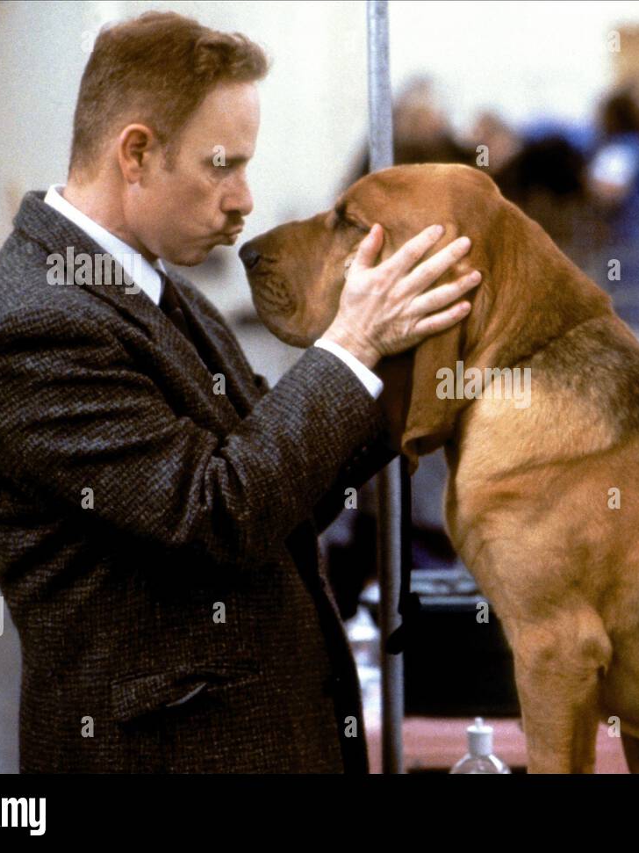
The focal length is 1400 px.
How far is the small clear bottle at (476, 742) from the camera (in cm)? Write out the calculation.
Opposite edges: (450, 771), (510, 771)
Physical span: about 10.7 cm
Span in pixels = 510 - 450 = 60 px
Depth = focal length * physical span / span in pixels = 1400 * 10.7 / 60 = 249.7 cm
